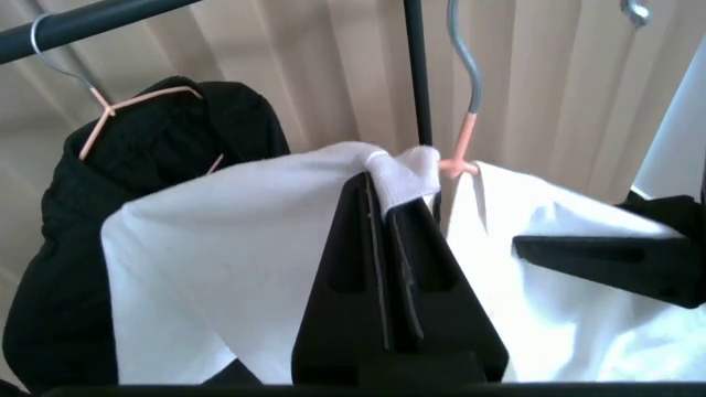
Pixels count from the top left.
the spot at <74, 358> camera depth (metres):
0.33
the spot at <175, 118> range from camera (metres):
0.43
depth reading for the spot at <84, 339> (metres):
0.33
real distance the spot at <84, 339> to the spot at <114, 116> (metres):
0.23
